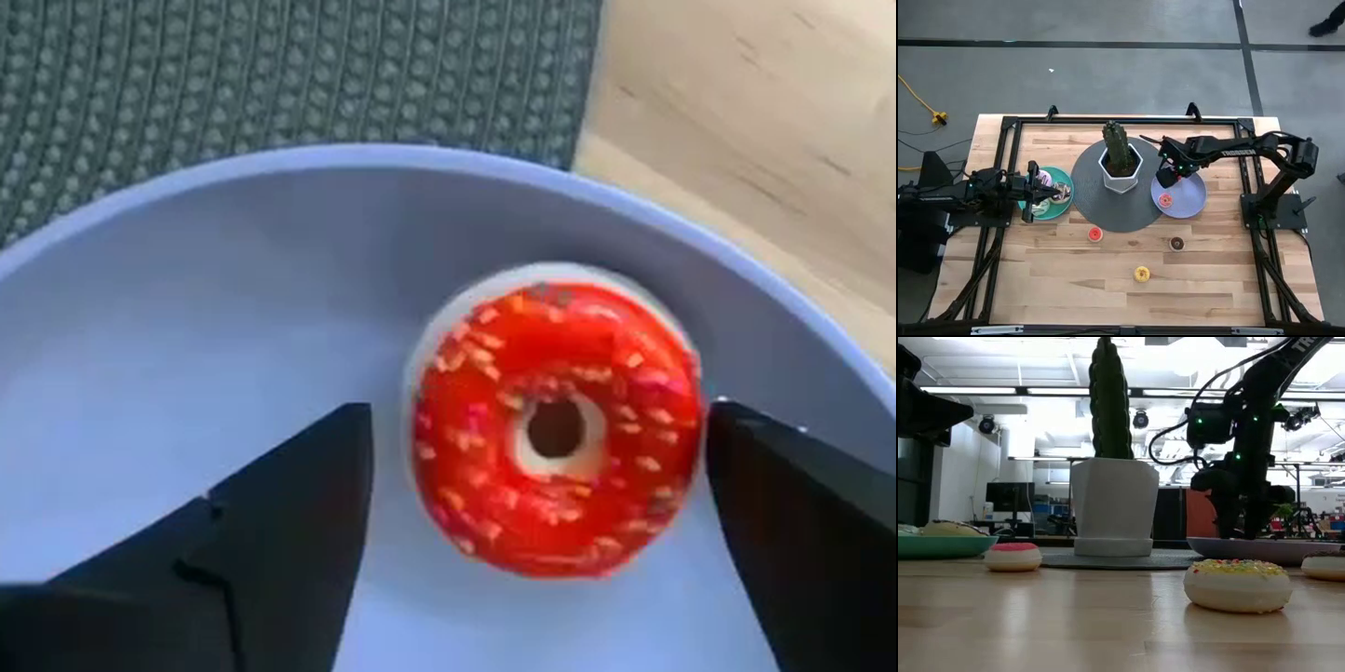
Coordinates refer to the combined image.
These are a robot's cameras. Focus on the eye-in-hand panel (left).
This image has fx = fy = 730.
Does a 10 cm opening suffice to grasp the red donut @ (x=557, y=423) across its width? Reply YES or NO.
YES.
